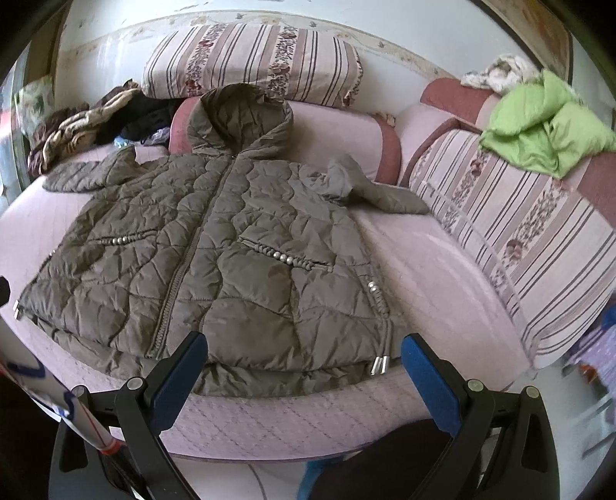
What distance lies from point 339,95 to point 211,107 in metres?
0.413

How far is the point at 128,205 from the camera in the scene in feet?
1.042

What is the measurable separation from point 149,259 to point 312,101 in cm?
71.4

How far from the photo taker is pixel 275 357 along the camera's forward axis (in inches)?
7.91

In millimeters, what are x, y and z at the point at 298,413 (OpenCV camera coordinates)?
(-6, 148, 203)

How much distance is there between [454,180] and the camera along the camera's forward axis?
57.1 cm

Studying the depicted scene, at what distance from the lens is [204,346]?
0.099 metres

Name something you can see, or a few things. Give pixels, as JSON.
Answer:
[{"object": "green garment", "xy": [547, 127]}]

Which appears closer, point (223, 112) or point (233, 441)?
point (233, 441)

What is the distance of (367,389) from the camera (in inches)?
9.17

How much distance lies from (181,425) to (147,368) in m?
0.063

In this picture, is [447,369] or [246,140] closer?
[447,369]

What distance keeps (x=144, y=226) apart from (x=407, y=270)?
45.1 cm

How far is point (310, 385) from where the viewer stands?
20.8cm

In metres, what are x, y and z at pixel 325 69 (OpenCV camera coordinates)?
(0.064, -0.617, 0.551)

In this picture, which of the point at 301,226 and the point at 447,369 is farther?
the point at 301,226

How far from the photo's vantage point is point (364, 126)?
2.269ft

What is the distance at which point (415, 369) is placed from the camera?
0.089 m
